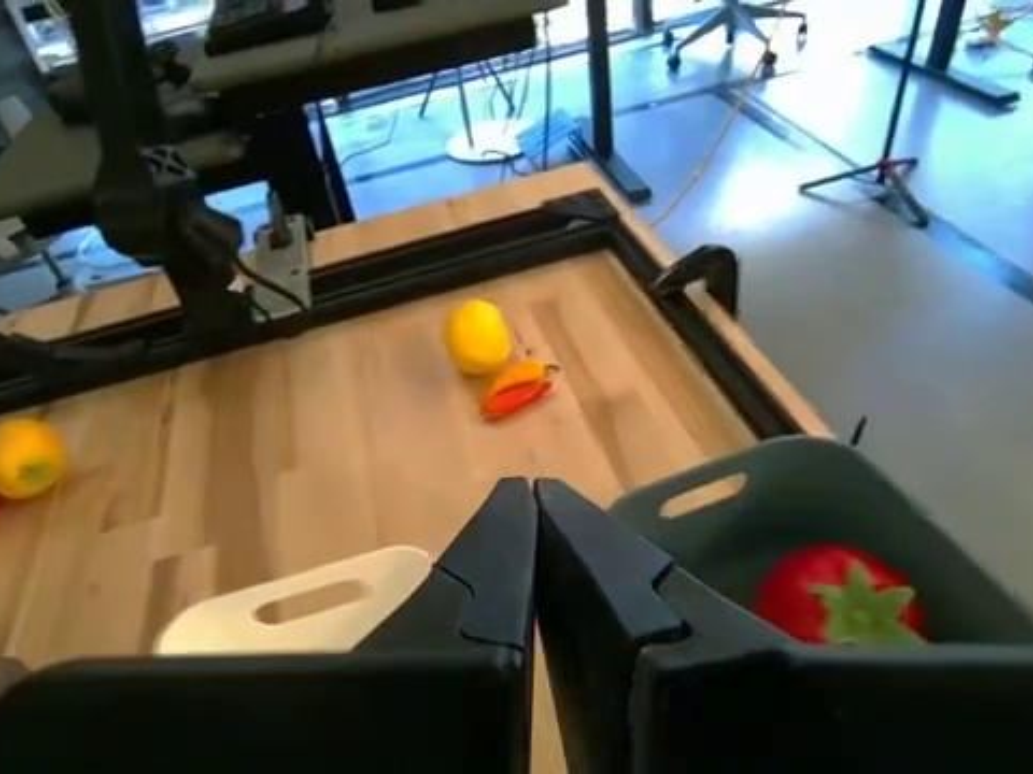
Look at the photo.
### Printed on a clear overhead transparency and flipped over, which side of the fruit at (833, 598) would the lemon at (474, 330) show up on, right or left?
Right.

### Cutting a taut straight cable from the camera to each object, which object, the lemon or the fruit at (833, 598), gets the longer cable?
The lemon.

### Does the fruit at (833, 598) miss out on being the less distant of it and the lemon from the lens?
No.

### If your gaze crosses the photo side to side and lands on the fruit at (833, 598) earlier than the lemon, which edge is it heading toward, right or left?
Left.

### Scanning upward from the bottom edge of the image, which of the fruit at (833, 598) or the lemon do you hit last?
The lemon.

